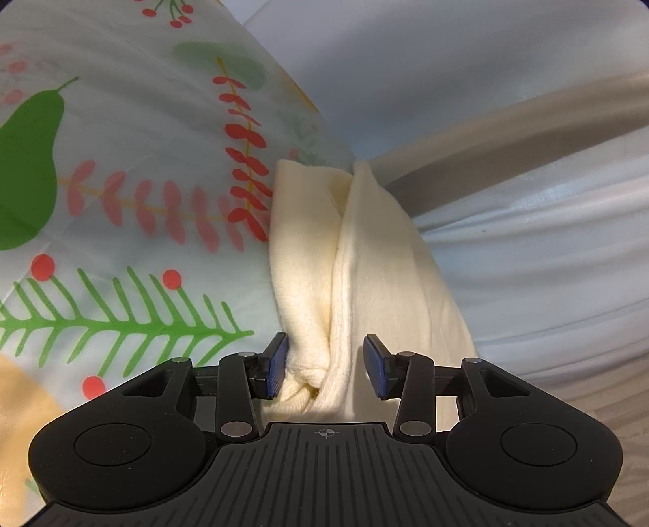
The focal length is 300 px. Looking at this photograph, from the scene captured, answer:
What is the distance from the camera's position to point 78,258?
8.9cm

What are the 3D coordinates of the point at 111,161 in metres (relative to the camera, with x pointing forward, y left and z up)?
(0.108, 0.098, 0.049)

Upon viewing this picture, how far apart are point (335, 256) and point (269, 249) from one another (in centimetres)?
3.9

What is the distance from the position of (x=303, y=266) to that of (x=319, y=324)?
3.3cm

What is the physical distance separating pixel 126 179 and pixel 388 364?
138 mm

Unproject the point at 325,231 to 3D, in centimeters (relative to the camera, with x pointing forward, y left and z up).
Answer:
(17.7, 0.0, 2.1)

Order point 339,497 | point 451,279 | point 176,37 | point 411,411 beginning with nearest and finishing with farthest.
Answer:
point 339,497
point 411,411
point 176,37
point 451,279

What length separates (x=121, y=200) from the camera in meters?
0.110

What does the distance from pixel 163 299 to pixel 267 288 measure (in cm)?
6.2

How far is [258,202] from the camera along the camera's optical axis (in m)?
0.179

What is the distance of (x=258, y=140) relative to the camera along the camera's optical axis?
0.621 feet

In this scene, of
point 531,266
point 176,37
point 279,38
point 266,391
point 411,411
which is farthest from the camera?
point 531,266

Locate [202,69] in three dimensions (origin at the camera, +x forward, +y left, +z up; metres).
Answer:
(0.162, 0.083, 0.134)

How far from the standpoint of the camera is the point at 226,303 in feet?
0.465

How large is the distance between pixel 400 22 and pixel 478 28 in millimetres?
75

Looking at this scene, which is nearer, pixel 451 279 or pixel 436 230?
pixel 436 230

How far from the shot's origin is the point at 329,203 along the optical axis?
0.194 meters

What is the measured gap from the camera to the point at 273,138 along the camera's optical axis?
0.202m

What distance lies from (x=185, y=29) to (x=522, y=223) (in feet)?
1.387

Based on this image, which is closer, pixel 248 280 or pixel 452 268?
pixel 248 280

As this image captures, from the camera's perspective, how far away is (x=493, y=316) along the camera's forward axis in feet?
1.669

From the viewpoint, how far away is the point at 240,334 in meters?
0.143
